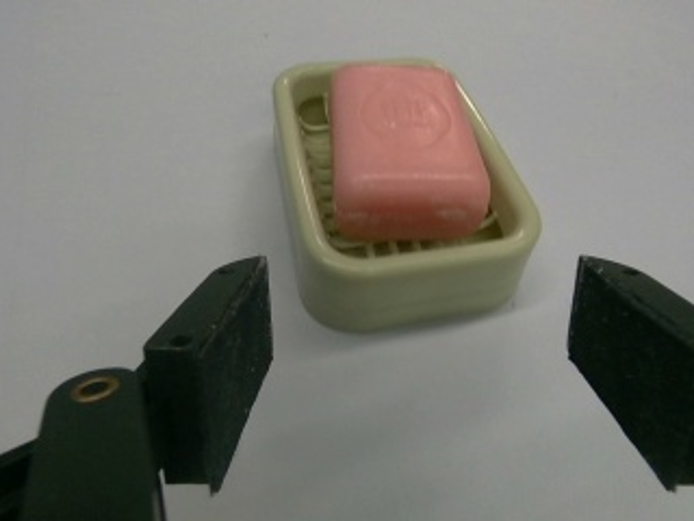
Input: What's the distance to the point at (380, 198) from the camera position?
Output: 154 mm
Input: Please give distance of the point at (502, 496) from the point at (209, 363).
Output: 111 mm
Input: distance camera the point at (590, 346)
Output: 93 mm
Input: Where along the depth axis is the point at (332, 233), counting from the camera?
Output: 169 mm
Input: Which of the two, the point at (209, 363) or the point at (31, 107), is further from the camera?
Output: The point at (31, 107)
